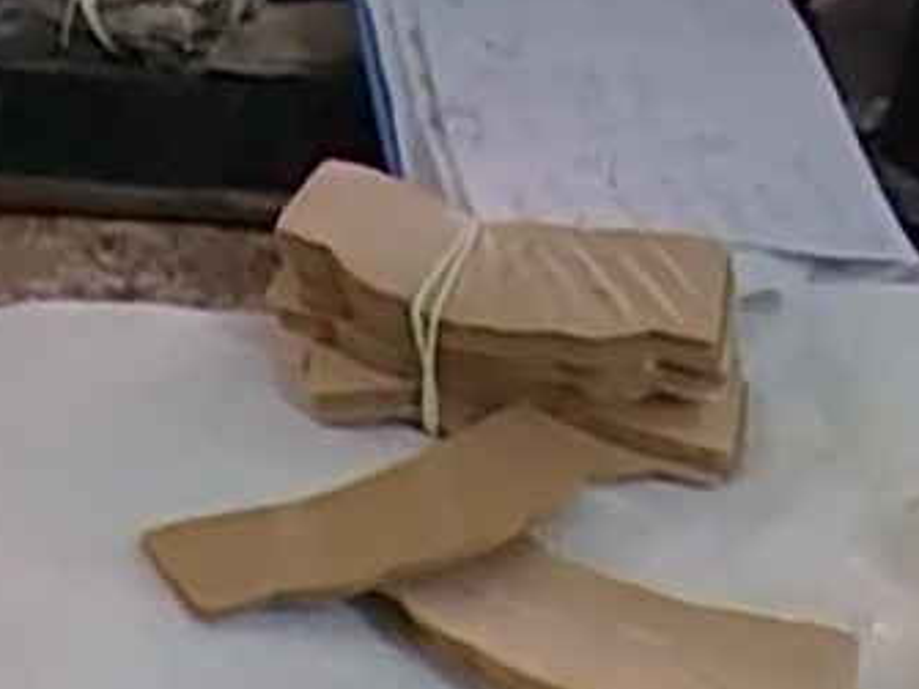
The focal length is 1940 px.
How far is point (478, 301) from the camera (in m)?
0.478
